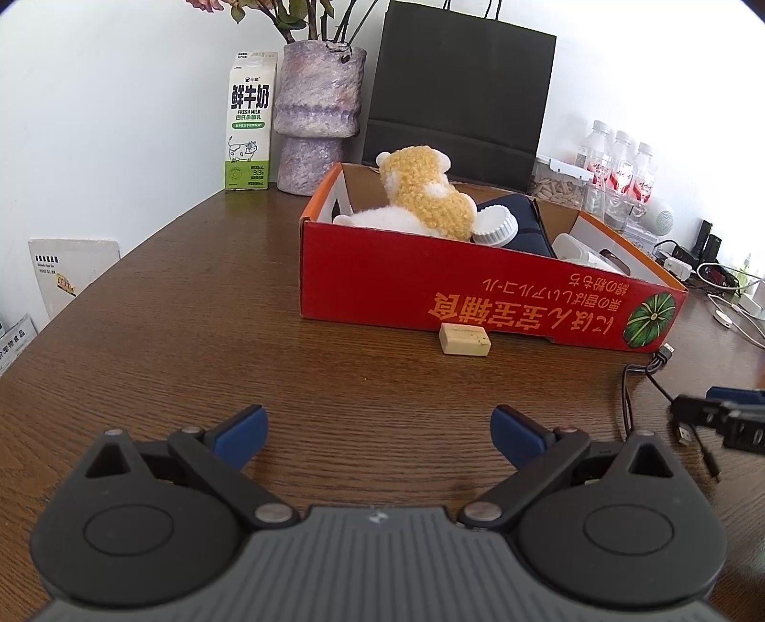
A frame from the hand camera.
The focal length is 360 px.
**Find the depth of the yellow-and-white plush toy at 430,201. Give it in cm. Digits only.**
26.1

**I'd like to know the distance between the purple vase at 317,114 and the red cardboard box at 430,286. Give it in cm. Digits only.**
36.0

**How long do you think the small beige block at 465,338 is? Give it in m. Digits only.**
0.035

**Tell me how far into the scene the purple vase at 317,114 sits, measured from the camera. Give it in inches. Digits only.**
17.2

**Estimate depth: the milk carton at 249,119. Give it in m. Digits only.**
0.460

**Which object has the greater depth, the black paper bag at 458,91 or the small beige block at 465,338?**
black paper bag

